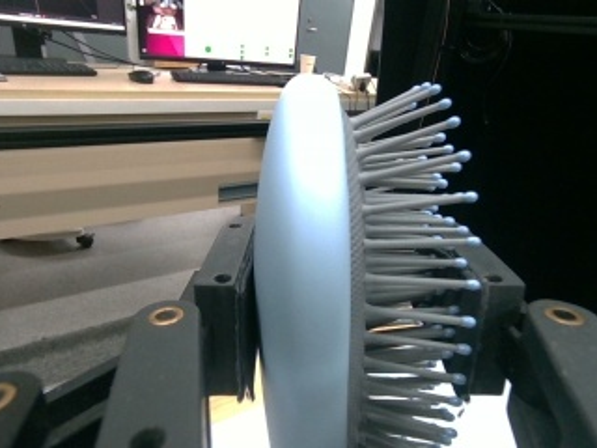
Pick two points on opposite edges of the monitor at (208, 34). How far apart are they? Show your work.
Real size ≈ 62.5 cm
Edges: (129, 34), (295, 34)
Apparent size = 295 − 129 = 166 px
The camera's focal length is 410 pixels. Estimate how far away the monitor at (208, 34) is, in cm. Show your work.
Depth = focal length × real size / apparent size = 410 × 62.5 / 166 = 154.4 cm
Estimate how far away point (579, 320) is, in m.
0.07
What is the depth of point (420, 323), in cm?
8.8
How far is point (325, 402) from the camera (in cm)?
7.5
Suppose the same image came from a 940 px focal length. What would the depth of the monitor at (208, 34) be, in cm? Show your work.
Depth = focal length × real size / apparent size = 940 × 62.5 / 166 = 353.9 cm
